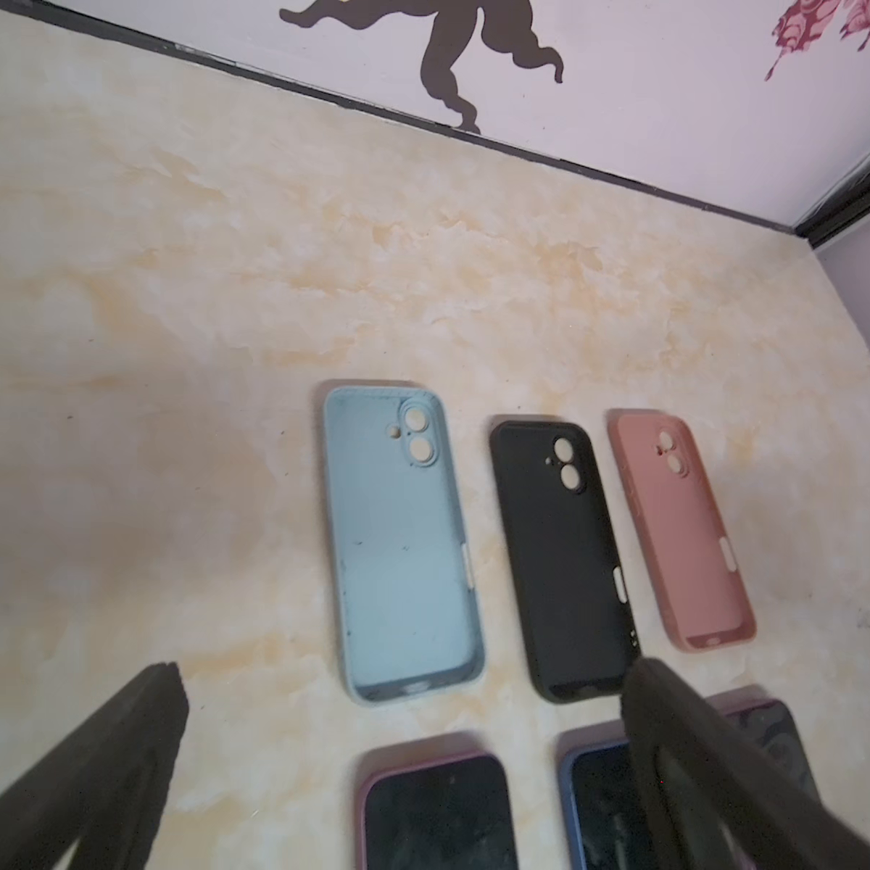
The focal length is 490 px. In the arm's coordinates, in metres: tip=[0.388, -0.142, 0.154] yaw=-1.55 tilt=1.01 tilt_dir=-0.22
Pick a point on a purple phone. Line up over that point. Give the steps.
Purple phone: pixel (433, 808)
Going straight down, the gripper lands at: (275, 698)
Offset right in the picture ≈ 0.071 m
Offset up in the picture ≈ -0.039 m
Picture right, in the arm's axes = (cos(yaw), sin(yaw)) = (cos(-1.55), sin(-1.55)) = (0.021, -1.000)
Picture up, in the arm's axes = (-sin(yaw), cos(yaw)) = (1.000, 0.021)
Move = offset right · picture right + offset up · picture up = 0.071 · (0.021, -1.000) + (-0.039) · (1.000, 0.021) = (-0.038, -0.072) m
Target = tip + move = (0.388, -0.142) + (-0.038, -0.072) = (0.350, -0.214) m
Distance to move = √((-0.038)² + (-0.072)²) = 0.081 m
Lined up to begin with (within 0.02 m)? 0.081 ≥ 0.02, so no
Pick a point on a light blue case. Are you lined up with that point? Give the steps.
Light blue case: pixel (409, 605)
Going straight down, the gripper lands at: (275, 698)
Offset right in the picture ≈ 0.063 m
Offset up in the picture ≈ 0.039 m
Picture right, in the arm's axes = (cos(yaw), sin(yaw)) = (cos(-1.55), sin(-1.55)) = (0.021, -1.000)
Picture up, in the arm's axes = (-sin(yaw), cos(yaw)) = (1.000, 0.021)
Move = offset right · picture right + offset up · picture up = 0.063 · (0.021, -1.000) + 0.039 · (1.000, 0.021) = (0.040, -0.062) m
Target = tip + move = (0.388, -0.142) + (0.040, -0.062) = (0.428, -0.204) m
Distance to move = √(0.040² + (-0.062)²) = 0.074 m
Lined up (within 0.02 m)? 0.074 ≥ 0.02, so no
